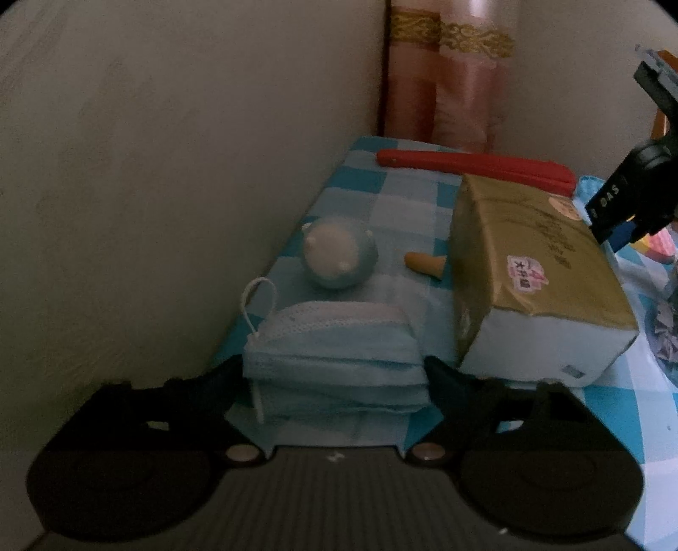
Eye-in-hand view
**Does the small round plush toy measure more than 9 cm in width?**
no

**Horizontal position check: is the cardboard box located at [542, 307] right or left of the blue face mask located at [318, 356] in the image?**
right

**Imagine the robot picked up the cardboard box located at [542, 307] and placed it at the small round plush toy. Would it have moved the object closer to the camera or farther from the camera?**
farther

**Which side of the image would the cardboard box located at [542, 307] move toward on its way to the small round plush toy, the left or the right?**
left

